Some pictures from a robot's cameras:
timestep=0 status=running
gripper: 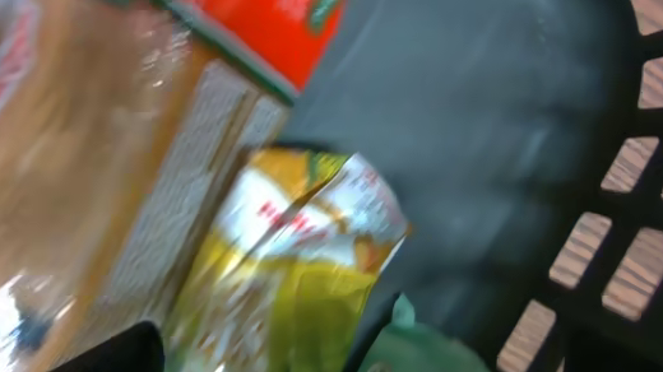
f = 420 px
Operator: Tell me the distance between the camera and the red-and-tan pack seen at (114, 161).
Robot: 10.7 cm
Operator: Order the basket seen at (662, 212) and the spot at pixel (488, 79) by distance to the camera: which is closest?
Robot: the basket seen at (662, 212)
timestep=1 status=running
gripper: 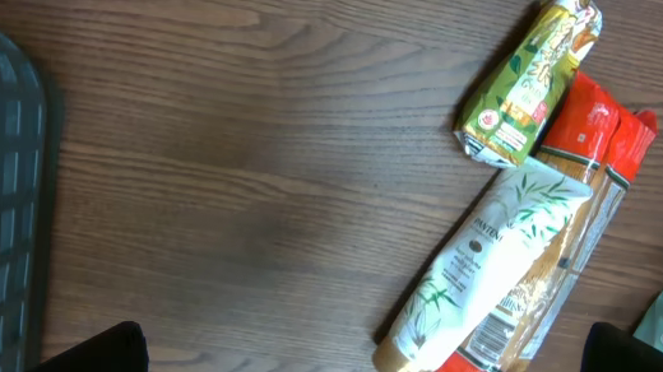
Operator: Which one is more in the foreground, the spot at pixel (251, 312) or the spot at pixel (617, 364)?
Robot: the spot at pixel (617, 364)
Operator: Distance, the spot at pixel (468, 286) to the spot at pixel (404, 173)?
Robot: 10.4 cm
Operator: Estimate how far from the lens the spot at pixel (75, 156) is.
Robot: 34.2 cm
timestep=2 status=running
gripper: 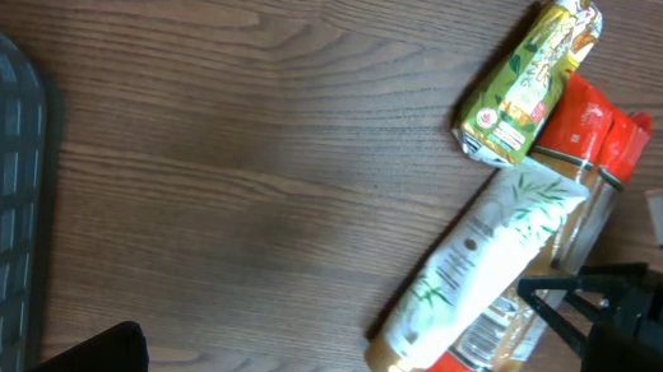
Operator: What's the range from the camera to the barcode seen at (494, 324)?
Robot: 31.5 cm
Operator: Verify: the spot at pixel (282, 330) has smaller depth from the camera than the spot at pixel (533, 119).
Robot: no
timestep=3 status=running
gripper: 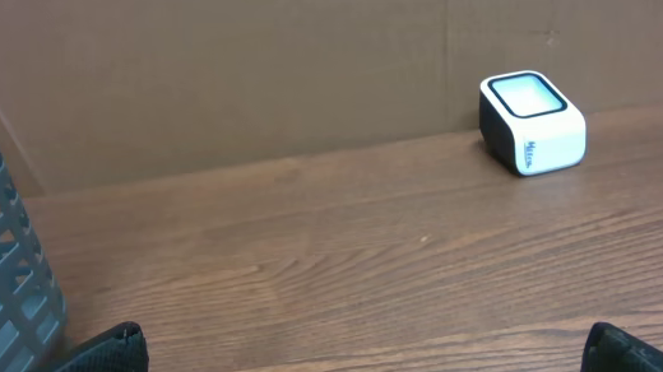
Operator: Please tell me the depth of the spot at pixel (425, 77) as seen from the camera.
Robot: 58.1 cm
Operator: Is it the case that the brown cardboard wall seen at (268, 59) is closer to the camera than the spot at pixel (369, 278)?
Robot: no
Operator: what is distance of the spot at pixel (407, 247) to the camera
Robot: 39.0 cm
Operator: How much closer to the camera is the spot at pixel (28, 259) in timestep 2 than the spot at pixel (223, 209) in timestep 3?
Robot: 20.5 cm
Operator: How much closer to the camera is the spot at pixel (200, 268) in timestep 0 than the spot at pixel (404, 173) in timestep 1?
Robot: 23.1 cm
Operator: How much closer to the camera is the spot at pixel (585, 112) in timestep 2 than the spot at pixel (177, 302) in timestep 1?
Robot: 5.6 cm
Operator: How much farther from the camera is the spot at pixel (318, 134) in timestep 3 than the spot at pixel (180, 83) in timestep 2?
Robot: 28.9 cm
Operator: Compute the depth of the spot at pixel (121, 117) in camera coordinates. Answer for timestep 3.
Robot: 61.4 cm
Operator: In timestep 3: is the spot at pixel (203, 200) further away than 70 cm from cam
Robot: no
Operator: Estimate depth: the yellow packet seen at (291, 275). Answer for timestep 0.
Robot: 11.8 cm
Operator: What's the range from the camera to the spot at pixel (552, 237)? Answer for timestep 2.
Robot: 30.3 cm
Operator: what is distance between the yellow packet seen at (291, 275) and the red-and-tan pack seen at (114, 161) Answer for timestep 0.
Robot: 5.5 cm
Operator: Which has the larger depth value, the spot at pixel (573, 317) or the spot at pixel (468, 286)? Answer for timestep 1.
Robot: the spot at pixel (573, 317)
